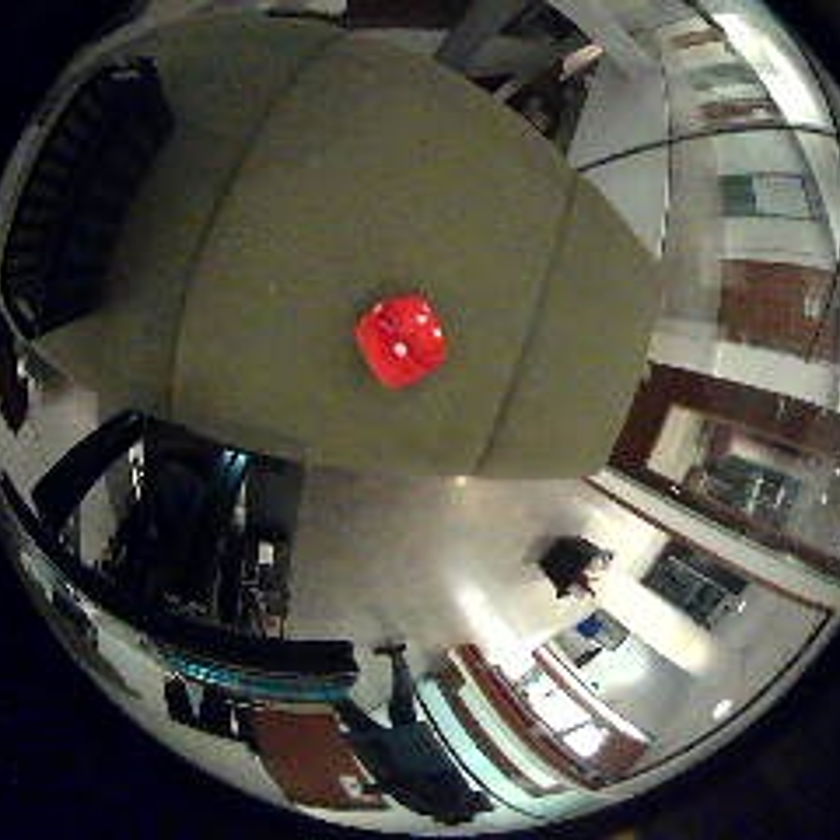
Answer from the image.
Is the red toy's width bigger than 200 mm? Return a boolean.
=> false
